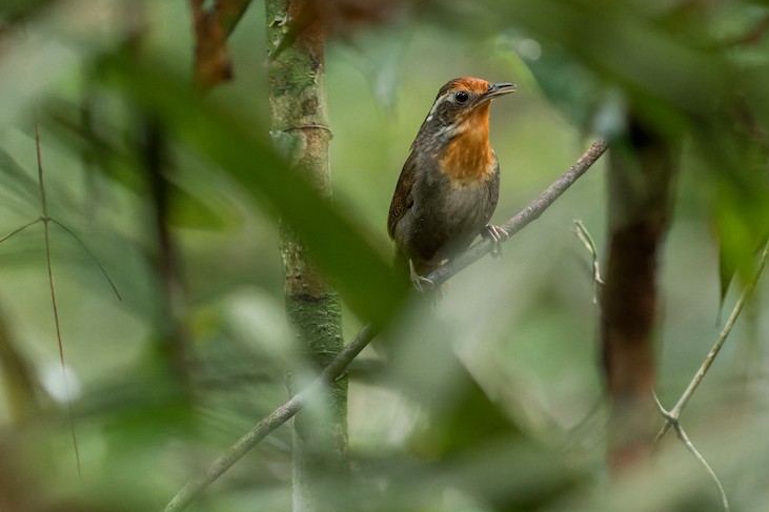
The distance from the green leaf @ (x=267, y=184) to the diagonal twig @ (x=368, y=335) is 19.2 cm.
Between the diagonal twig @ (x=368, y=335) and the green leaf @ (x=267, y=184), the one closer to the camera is the green leaf.
